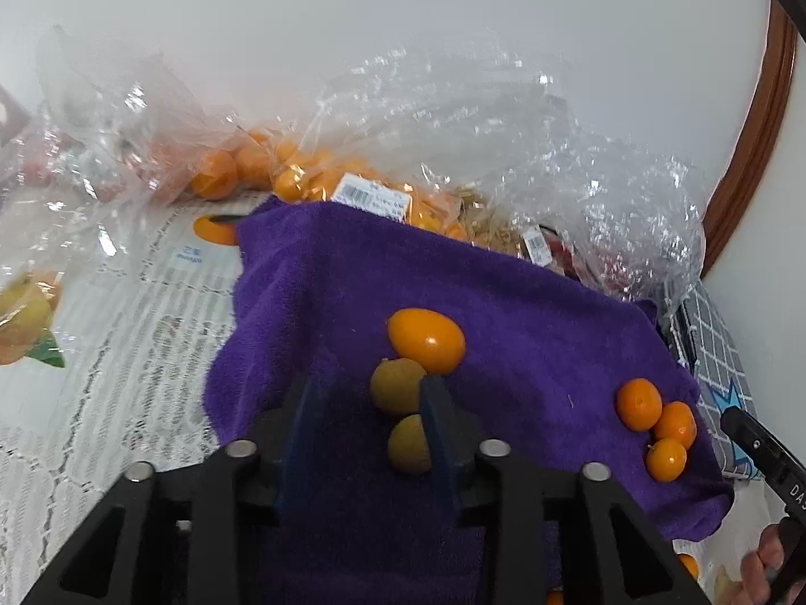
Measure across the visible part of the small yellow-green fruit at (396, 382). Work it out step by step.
Real size: about 2.4 cm
Endpoints: (390, 413), (401, 358)
Size in the image = sqrt((401 - 390)^2 + (413 - 358)^2) = 56 px
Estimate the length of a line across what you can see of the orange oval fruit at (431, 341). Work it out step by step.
Real size: about 4.2 cm
Endpoints: (390, 317), (461, 359)
Size in the image = sqrt((461 - 390)^2 + (359 - 317)^2) = 82 px
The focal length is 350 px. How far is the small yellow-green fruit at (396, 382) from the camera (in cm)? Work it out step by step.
Distance = focal length * real size / size in the image = 350 * 2.4 / 56 = 15.0 cm
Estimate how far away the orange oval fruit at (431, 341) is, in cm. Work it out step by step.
Distance = focal length * real size / size in the image = 350 * 4.2 / 82 = 17.9 cm
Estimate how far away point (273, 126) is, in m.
0.277
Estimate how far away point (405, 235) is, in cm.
22.6
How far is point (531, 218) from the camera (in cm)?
29.1
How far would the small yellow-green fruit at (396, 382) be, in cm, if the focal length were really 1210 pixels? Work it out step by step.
Distance = focal length * real size / size in the image = 1210 * 2.4 / 56 = 51.9 cm
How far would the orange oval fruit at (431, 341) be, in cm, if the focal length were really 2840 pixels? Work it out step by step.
Distance = focal length * real size / size in the image = 2840 * 4.2 / 82 = 145.5 cm
